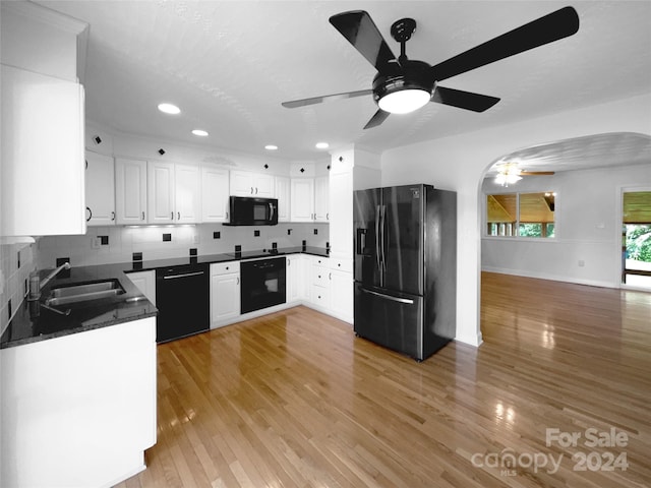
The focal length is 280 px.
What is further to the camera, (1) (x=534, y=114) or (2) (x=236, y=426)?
(1) (x=534, y=114)

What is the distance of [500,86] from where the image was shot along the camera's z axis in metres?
2.11

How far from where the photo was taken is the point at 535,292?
5.50m

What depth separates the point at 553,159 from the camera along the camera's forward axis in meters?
4.88

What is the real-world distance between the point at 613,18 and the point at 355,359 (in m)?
3.04

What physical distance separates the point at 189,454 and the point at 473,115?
354 centimetres

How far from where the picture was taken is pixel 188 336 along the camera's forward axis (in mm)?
3441

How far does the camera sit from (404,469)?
163 cm

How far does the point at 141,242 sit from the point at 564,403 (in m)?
4.71

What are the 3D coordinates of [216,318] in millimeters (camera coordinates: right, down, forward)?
(-1451, 992, 3666)

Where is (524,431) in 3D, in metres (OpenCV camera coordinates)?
(1.38, 1.31, 1.92)

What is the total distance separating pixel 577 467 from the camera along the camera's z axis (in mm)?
1660

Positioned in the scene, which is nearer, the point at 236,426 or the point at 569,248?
the point at 236,426

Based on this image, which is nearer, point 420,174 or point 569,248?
point 420,174

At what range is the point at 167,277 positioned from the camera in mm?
3221

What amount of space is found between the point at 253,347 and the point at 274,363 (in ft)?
1.50

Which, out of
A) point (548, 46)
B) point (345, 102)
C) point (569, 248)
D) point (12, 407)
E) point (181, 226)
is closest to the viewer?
point (12, 407)

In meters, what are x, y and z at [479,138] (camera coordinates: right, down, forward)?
(1.73, -1.18, 3.10)

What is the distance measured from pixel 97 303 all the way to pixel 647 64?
392 centimetres

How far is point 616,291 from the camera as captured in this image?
549 cm

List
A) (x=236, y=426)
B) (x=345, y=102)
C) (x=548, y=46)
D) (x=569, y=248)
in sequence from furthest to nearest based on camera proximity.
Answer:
(x=569, y=248), (x=345, y=102), (x=236, y=426), (x=548, y=46)

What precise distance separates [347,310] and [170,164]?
304cm

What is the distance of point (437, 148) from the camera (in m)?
3.46
